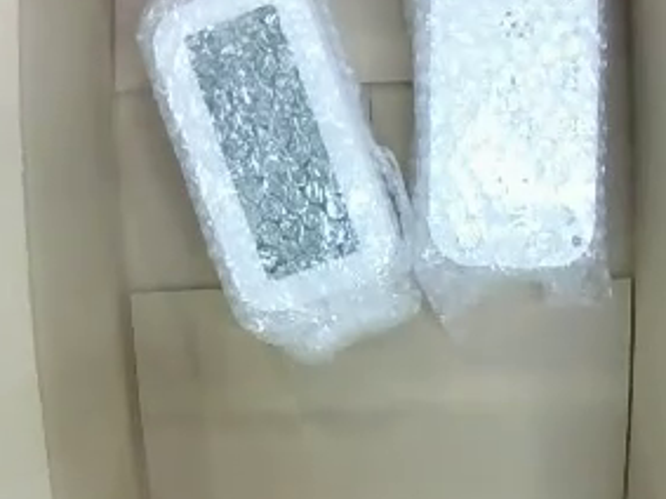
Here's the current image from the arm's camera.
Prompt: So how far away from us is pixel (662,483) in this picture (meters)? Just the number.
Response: 0.345

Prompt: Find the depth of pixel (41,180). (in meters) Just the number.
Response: 0.322

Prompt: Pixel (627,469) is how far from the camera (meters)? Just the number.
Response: 0.397

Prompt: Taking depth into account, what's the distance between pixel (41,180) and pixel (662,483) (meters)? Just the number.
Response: 0.291

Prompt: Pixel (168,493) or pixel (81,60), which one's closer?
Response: pixel (81,60)

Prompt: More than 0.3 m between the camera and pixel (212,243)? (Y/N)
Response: Y

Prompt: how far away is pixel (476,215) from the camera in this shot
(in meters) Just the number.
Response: 0.346

